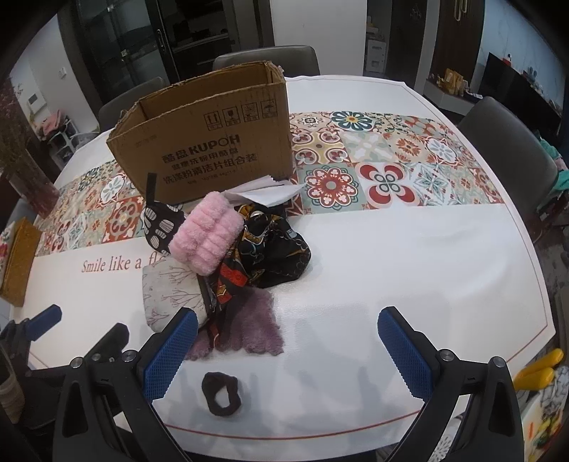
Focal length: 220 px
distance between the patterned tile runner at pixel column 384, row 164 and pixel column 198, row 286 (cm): 34
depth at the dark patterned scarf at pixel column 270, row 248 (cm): 21
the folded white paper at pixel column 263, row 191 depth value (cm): 26
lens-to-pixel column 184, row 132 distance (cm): 21
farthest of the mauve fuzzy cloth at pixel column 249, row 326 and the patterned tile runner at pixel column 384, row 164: patterned tile runner
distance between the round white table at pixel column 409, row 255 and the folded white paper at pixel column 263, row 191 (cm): 20
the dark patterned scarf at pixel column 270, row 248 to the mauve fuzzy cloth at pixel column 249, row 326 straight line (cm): 8
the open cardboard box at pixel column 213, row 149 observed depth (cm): 24
